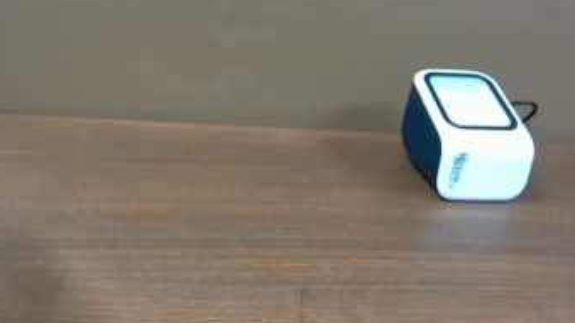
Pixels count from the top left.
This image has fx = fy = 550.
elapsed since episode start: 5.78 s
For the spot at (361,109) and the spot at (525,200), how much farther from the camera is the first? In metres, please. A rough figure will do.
0.11
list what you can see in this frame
A white and dark blue boxy device with a black cable, a brown wood-grain surface and a plain grey-beige wall.
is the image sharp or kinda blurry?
a bit soft and blurry
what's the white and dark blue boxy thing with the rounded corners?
looks like a desktop barcode scanner
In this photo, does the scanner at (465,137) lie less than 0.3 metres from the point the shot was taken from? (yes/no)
no
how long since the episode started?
It's been 5.78 s since the episode started.
